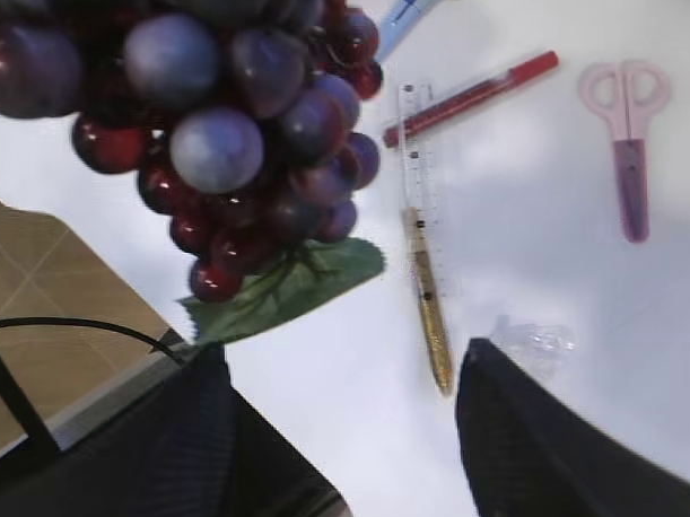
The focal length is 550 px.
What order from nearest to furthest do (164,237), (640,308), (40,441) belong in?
(640,308)
(164,237)
(40,441)

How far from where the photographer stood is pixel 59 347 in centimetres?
140.1

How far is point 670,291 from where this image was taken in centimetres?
35.9

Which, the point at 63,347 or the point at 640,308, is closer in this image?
the point at 640,308

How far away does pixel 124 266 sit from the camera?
445mm

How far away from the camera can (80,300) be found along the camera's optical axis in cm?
140.3

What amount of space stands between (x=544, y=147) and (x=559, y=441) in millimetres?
341

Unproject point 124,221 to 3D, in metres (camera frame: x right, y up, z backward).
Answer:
(-0.178, 0.030, -0.450)

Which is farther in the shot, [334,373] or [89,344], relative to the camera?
[89,344]

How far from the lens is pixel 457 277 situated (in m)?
0.39

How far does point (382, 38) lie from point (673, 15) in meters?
0.20

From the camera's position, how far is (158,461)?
0.08 meters

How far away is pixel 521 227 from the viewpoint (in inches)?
15.07

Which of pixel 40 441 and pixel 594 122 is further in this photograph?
pixel 40 441

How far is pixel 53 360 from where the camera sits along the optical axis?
55.28 inches

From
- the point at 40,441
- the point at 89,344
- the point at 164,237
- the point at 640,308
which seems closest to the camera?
the point at 640,308

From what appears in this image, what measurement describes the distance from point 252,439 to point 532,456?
0.35 metres

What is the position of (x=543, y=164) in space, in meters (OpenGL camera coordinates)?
(0.138, 0.066, -0.385)

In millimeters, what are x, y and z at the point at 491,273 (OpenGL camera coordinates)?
(101, -10, -383)

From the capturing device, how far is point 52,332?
1.41 meters

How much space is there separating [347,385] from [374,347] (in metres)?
0.03

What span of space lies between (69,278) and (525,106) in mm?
1324

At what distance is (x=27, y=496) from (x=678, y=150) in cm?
41.0
